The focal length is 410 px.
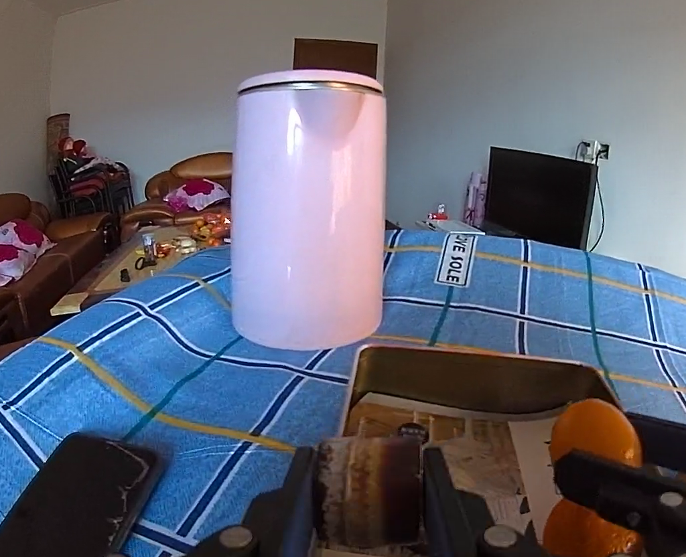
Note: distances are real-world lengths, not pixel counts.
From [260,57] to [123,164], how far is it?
1742mm

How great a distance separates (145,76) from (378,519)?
14.904 ft

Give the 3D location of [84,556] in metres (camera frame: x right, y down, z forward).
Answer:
(-0.119, 0.114, 0.122)

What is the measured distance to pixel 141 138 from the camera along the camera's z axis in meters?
3.682

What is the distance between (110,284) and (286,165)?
145.1 cm

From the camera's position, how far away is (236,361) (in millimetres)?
303

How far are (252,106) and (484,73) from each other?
2633 mm

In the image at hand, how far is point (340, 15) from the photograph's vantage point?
3.821 m

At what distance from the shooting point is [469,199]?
8.086 feet

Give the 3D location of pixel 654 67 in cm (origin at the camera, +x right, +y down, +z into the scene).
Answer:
(120.0, -93.7, 113.3)

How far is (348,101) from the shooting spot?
0.899 ft

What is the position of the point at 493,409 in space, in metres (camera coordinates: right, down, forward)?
(0.097, 0.082, 0.241)

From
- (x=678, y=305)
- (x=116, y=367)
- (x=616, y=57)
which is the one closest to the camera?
(x=116, y=367)

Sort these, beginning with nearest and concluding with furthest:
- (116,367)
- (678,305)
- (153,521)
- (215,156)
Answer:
(153,521), (116,367), (678,305), (215,156)

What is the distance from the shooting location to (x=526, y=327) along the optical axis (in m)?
0.368

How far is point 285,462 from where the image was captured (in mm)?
198

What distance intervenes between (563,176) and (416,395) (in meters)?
1.693

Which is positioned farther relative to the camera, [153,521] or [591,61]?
[591,61]

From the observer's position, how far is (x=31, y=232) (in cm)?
221.1

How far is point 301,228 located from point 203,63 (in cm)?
424.5

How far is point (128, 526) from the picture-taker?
0.145 metres

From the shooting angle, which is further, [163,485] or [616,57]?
[616,57]

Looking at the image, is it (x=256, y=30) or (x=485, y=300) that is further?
(x=256, y=30)
